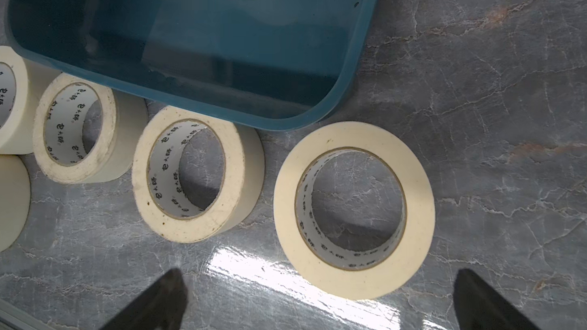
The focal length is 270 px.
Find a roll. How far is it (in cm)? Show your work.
Position in the image: (185, 223)
Opposite edges: (133, 163), (258, 196)
Apparent span = sqrt((258 - 133)**2 + (196 - 163)**2) = 129 px
Physical span ~ 11.9 cm
Depth = focal length * physical span / apparent span = 270 * 11.9 / 129 = 24.9 cm
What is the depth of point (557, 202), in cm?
19.1
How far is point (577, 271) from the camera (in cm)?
18.3
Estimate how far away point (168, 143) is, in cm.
25.9
